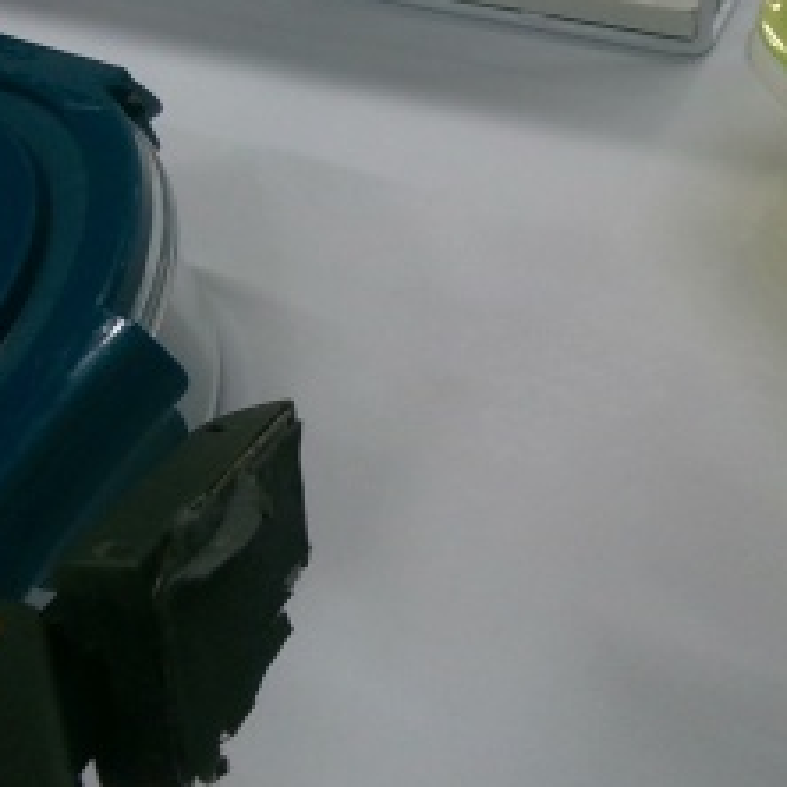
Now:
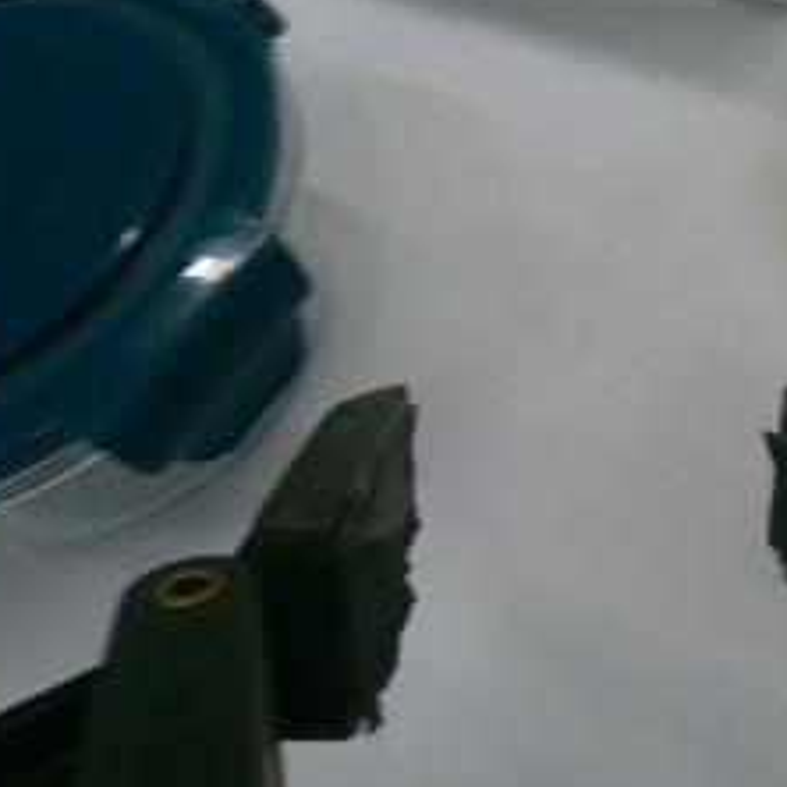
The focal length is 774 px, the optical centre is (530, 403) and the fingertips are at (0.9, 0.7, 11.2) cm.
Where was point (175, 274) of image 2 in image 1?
[25, 374]
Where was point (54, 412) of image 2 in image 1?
out of view
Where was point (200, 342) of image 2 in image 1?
[54, 449]
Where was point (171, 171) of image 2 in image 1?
[24, 262]
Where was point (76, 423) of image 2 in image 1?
out of view
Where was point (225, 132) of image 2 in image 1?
[84, 216]
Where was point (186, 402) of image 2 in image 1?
[42, 520]
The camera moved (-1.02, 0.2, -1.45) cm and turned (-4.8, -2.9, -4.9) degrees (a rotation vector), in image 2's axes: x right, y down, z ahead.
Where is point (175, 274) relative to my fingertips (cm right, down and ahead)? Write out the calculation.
Match in image 1: (25, 374)
Lens distortion: small
Without the rotation = (25, 374) rotated by (4.8, 2.9, 4.9) degrees = (82, 270)
Parallax in x = 82 - 175 = -93 px
Pixels from centre = 82 - 530 = -448 px
Depth = (focal length × move right - pixels from centre × move ahead) / parallax = (774 × (-1.02) - (-448) × (-1.45)) / (-93) = (-789.48 - 649.6) / (-93) = -1439.08 / (-93) = 15.5 cm
Right of the camera = (x - centre x) × depth / focal length = (175 - 530) × 15.5 / 774 = -7.1 cm
Down from the camera = (y - centre y) × depth / focal length = (274 - 403) × 15.5 / 774 = -2.6 cm
From the fingertips = (right, down, depth) - fingertips = (-7.1, -2.6, 15.5) - (0.9, 0.7, 11.2) = (-8.0, -3.3, 4.3) cm
Between the fingers? no
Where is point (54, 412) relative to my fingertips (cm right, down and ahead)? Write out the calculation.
Match in image 1: out of view, so can't triangulate
Depth ≈ 14.2 cm
Right of the camera = (x - centre x) × depth / focal length = (54 - 530) × 14.2 / 774 = -8.7 cm
Down from the camera = (y - centre y) × depth / focal length = (412 - 403) × 14.2 / 774 = 0.2 cm
From the fingertips = (right, down, depth) - fingertips = (-8.7, 0.2, 14.2) - (0.9, 0.7, 11.2) = (-9.6, -0.5, 3.0) cm
Between the fingers? no
